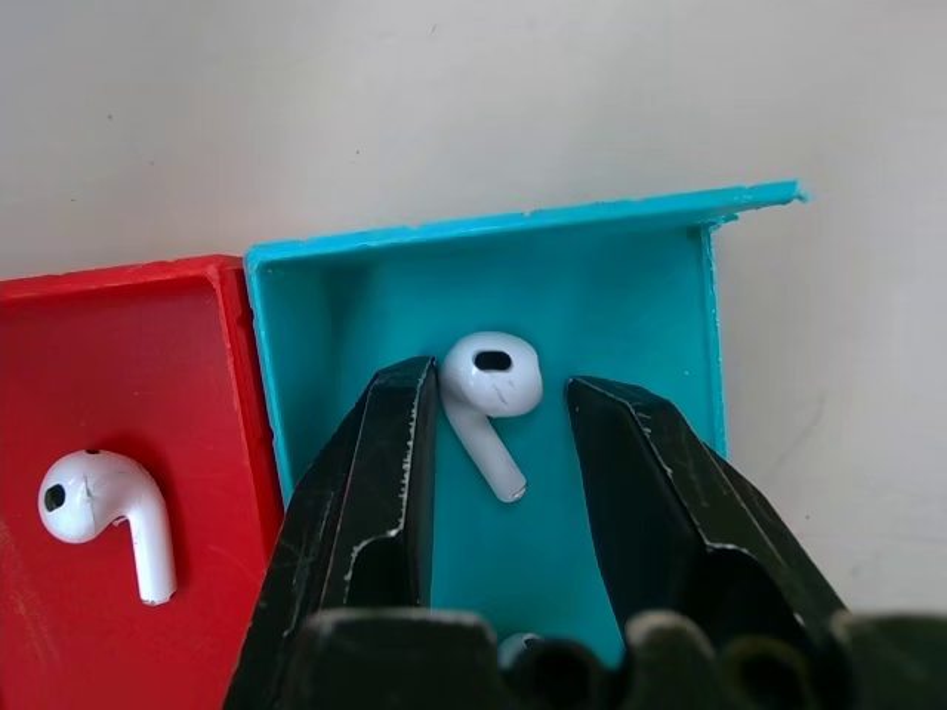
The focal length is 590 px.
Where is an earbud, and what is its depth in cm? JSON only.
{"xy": [490, 383], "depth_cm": 9.7}
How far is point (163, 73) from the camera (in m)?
0.10
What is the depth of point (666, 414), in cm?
7.5
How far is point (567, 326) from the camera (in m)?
0.10
